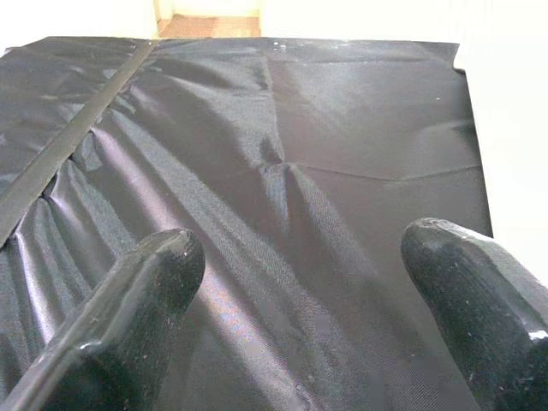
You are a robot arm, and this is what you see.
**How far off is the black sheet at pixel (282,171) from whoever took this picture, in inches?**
7.3 in

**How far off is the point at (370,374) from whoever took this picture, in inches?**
4.4 in

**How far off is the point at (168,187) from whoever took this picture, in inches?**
6.9 in

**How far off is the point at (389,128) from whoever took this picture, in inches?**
8.8 in

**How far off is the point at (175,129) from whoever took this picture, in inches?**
8.5 in

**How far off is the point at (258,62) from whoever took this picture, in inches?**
11.8 in

